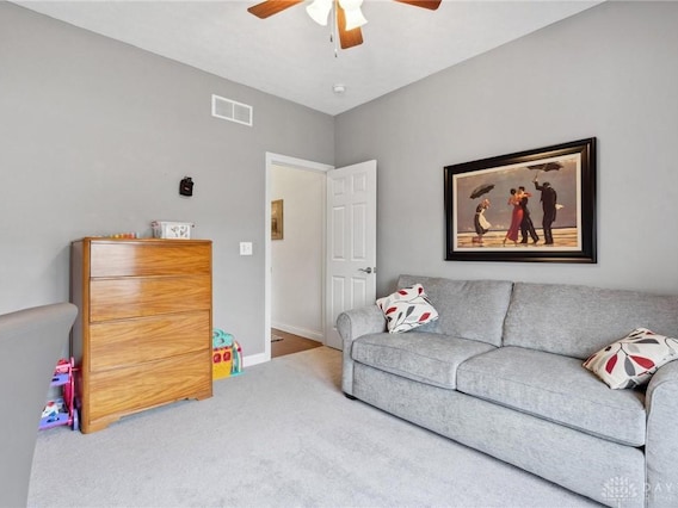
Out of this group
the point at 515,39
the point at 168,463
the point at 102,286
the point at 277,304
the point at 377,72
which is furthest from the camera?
the point at 277,304

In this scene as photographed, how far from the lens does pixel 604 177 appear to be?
2.33 m

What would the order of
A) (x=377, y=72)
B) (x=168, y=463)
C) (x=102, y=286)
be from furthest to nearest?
(x=377, y=72), (x=102, y=286), (x=168, y=463)

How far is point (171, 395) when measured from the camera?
102 inches

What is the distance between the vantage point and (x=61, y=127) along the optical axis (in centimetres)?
264

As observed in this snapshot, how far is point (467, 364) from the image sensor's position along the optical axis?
206 cm

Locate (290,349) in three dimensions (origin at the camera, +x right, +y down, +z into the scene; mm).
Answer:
(-536, 1079, 4152)

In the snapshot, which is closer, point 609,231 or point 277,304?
point 609,231

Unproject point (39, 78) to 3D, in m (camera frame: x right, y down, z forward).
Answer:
(-2.01, -1.19, 2.56)

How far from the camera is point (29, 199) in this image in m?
2.51

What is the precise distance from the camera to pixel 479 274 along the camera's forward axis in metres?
3.00

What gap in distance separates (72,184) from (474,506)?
3135mm

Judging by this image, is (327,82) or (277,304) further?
(277,304)

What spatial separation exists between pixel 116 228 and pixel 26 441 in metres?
2.43

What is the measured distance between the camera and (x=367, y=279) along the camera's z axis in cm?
372

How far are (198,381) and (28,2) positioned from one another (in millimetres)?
2759

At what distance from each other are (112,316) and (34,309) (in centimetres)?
191

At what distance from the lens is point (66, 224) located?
2643mm

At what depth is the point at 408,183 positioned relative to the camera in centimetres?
353

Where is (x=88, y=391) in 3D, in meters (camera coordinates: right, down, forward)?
(-1.50, 0.83, 2.27)

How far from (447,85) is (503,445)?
282 cm

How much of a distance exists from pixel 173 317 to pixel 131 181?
115cm

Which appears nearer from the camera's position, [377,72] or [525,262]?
[525,262]
